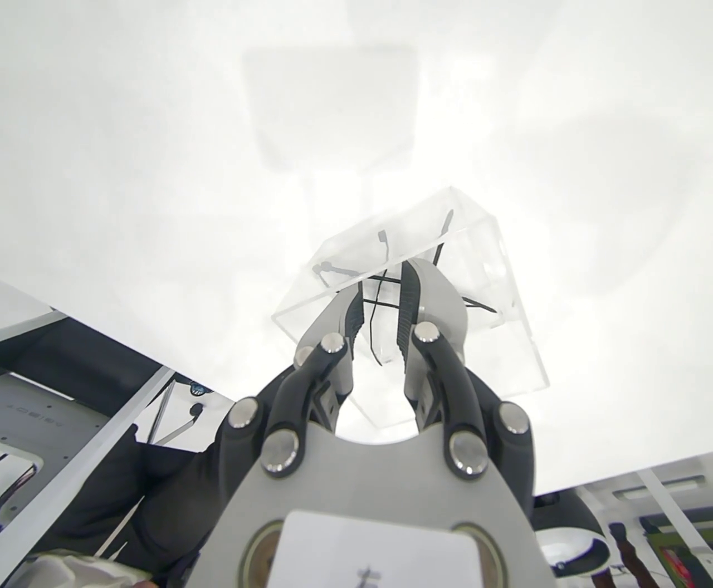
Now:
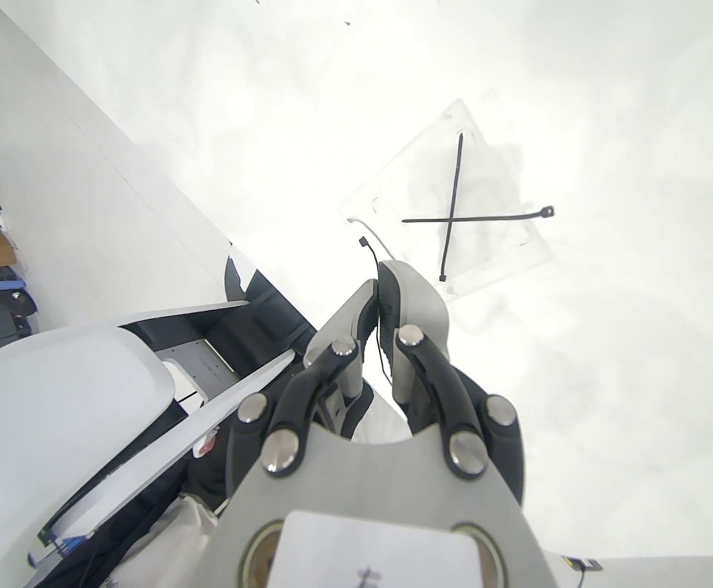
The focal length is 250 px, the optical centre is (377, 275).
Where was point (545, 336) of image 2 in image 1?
hidden
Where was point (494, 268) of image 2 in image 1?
hidden
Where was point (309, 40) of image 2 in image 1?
out of view
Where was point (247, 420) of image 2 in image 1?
on the gripper
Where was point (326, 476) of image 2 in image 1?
on the gripper
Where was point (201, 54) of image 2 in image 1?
out of view
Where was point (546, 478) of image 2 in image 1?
hidden
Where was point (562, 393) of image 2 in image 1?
hidden
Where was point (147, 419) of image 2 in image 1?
out of view
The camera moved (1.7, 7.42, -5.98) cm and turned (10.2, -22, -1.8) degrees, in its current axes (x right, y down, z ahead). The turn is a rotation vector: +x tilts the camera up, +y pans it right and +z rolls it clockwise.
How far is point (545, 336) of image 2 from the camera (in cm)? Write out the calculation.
In image 1: hidden, so can't triangulate
Estimated depth ≈ 17.8 cm
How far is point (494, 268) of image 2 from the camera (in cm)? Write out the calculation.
In image 1: hidden, so can't triangulate
Estimated depth ≈ 17.8 cm
